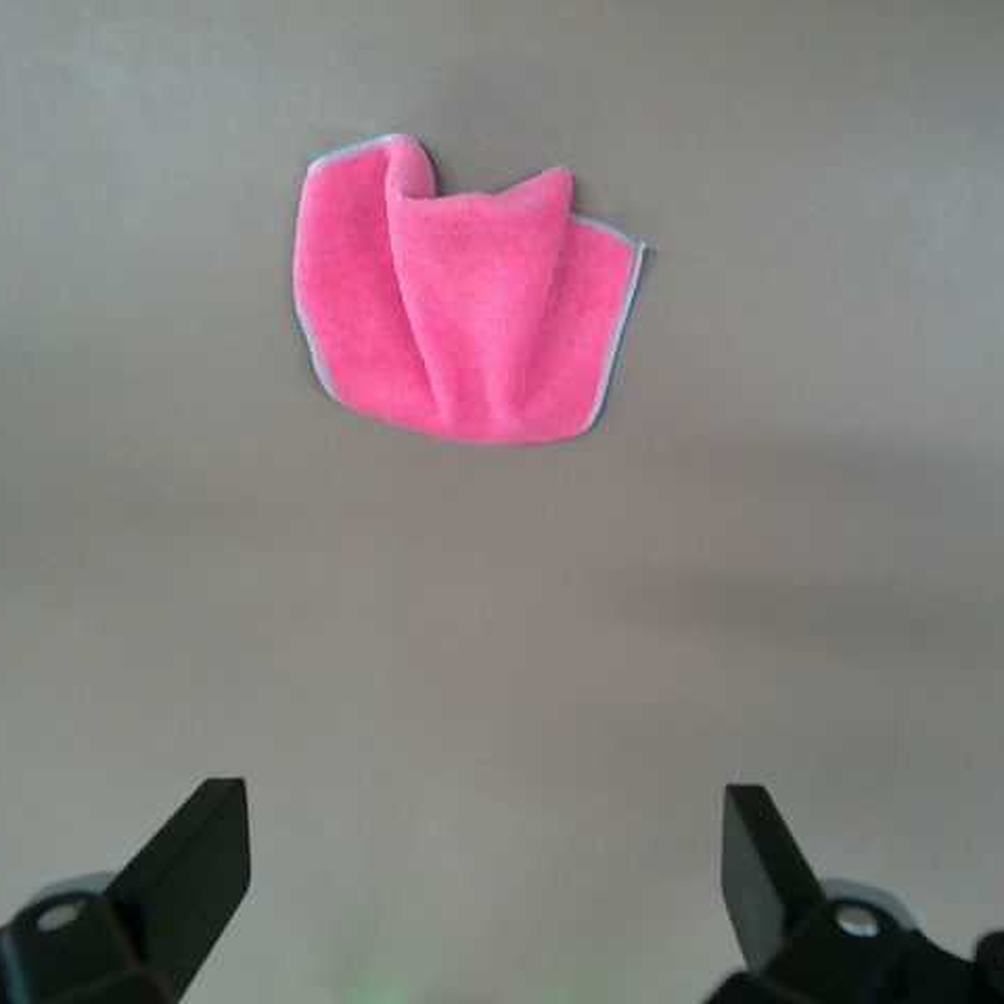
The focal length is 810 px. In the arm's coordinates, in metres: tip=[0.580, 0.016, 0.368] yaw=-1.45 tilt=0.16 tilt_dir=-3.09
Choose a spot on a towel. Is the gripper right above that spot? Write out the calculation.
Towel: pixel (469, 304)
Going straight down, the gripper lands at: (529, 444)
Error right in the image ~ -0.032 m
Error up in the image ~ 0.088 m
Image right, in the arm's axes = (cos(yaw), sin(yaw)) = (cos(-1.45), sin(-1.45)) = (0.121, -0.993)
Image up, in the arm's axes = (-sin(yaw), cos(yaw)) = (0.993, 0.121)
Move = error right * image right + error up * image up = -0.032 * (0.121, -0.993) + 0.088 * (0.993, 0.121) = (0.084, 0.042) m
New position = tip + move = (0.580, 0.016) + (0.084, 0.042) = (0.664, 0.058) m
Distance to move = sqrt(0.084**2 + 0.042**2) = 0.094 m
Lined up (within 0.02 m)? 0.094 >= 0.02, so no
